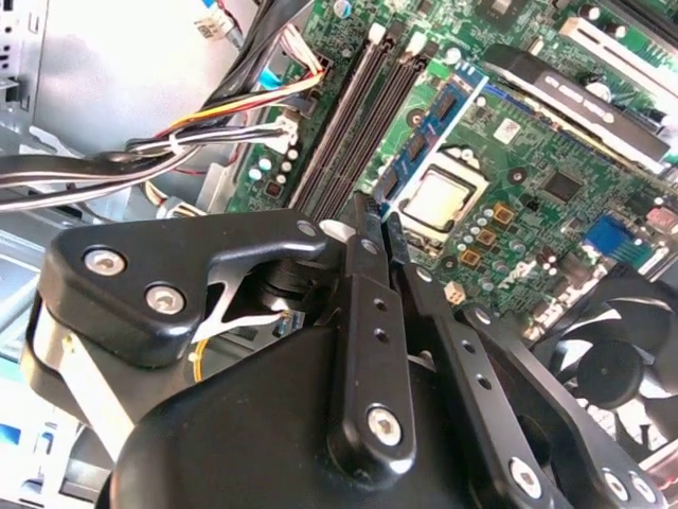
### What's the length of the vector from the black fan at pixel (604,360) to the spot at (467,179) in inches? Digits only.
4.9

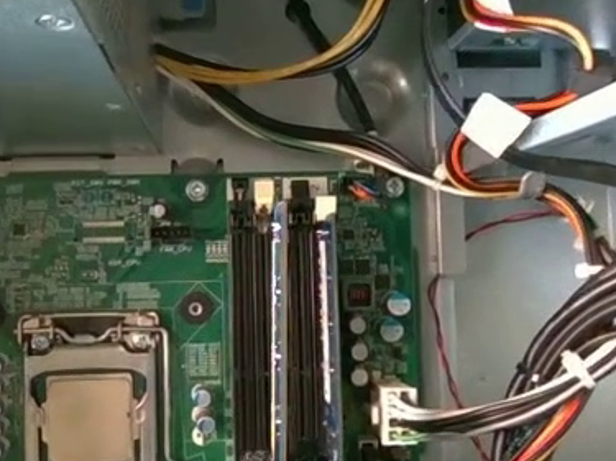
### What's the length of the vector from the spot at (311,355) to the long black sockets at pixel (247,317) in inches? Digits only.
1.0

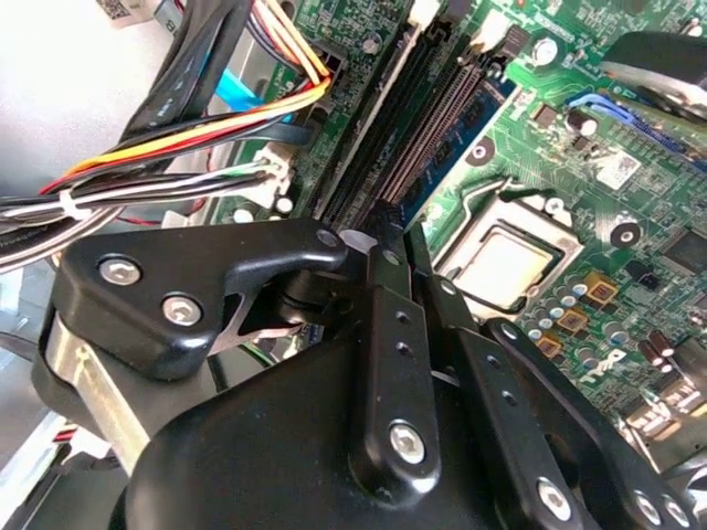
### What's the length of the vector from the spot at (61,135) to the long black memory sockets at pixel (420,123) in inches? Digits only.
6.0

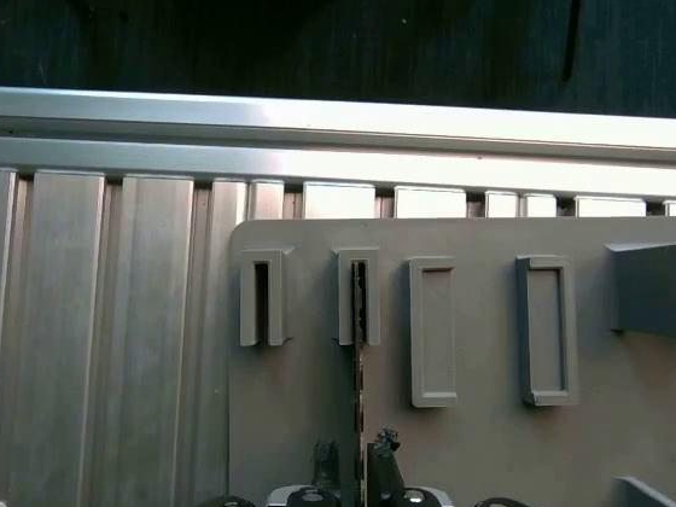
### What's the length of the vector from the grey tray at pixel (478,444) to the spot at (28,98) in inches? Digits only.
9.5

